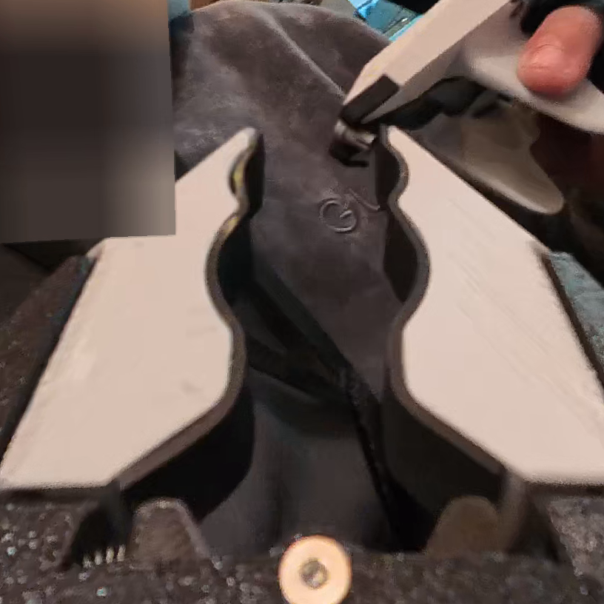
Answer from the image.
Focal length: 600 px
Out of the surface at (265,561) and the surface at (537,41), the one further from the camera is the surface at (537,41).
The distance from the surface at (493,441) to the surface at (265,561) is 2.8 cm.
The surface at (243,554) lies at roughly 25.2 cm from the camera.
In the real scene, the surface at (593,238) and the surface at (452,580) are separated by 26.2 cm, point to point.
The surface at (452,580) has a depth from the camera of 5.6 cm.
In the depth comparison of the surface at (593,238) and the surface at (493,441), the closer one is the surface at (493,441).
